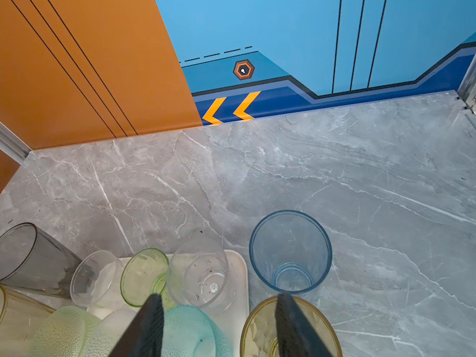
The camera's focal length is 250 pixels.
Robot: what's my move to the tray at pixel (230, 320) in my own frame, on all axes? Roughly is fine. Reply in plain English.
Estimate: 13 millimetres to the right, 258 millimetres down and 159 millimetres forward.

